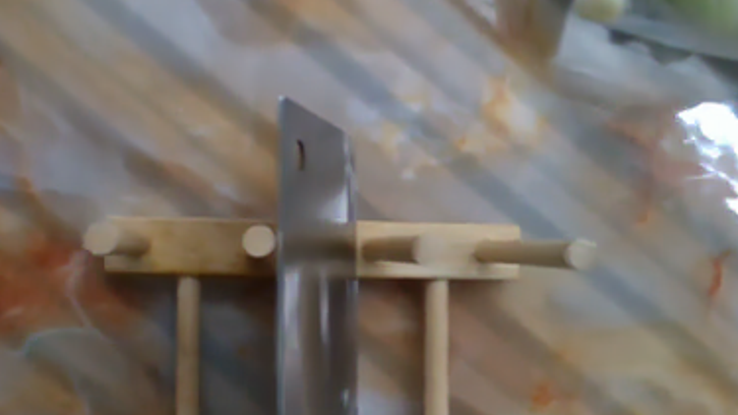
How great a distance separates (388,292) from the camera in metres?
0.350

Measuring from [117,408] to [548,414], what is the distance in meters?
0.169

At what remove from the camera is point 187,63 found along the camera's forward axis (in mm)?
343

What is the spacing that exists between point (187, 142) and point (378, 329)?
0.104 meters

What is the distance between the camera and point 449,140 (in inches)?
14.13

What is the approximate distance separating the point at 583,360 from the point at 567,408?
0.020 metres

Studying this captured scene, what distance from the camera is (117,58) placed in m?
0.339

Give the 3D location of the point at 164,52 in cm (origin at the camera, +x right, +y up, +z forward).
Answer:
(-7.9, 6.0, 34.2)

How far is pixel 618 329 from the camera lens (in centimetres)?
36.5

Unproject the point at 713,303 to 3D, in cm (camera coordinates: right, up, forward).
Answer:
(13.9, -3.9, 37.2)

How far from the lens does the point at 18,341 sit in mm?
325

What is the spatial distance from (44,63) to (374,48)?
0.420 ft

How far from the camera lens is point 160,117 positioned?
34.0cm

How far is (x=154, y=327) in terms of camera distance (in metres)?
0.334

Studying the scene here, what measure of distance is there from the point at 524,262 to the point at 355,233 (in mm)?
67

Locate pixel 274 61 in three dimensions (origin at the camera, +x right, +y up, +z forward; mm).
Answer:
(-37, 57, 349)

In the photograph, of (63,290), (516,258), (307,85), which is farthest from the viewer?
(307,85)

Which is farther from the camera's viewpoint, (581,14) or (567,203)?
(567,203)

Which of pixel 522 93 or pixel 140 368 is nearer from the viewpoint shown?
pixel 140 368

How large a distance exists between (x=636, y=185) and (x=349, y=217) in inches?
4.82

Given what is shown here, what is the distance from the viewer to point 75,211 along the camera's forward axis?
33.2 cm

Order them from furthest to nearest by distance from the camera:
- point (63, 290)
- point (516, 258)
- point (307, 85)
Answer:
point (307, 85)
point (63, 290)
point (516, 258)

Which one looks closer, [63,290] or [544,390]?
[63,290]
